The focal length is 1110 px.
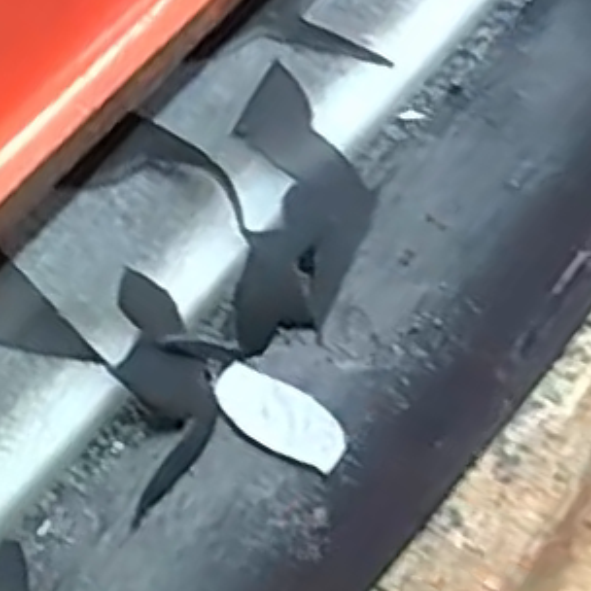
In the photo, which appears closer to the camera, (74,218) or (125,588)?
(125,588)

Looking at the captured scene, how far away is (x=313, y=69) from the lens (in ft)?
1.95

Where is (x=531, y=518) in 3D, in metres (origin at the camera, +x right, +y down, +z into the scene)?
(0.102, 0.098, 0.505)

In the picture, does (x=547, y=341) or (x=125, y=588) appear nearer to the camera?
(x=125, y=588)

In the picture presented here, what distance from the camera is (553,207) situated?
59.2 centimetres

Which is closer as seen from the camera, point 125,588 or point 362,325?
point 125,588

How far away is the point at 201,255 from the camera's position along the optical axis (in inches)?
21.08

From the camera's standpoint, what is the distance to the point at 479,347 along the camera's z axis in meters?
0.55

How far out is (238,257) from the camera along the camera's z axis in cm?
53.7

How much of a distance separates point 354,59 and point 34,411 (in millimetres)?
252

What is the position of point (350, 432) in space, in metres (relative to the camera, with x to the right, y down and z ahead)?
(0.025, 0.064, 0.526)

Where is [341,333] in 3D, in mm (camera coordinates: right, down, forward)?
(22, 19, 559)

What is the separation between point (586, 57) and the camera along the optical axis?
2.129ft

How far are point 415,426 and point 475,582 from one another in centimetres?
7.6

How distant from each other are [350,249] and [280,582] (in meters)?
0.17

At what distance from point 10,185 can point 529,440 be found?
0.858ft

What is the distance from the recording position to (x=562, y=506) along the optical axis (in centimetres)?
50.6

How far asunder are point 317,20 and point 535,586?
0.31m

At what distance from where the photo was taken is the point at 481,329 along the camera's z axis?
1.819 feet

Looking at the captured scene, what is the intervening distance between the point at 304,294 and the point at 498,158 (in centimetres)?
13.5

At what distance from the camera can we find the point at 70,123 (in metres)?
0.50
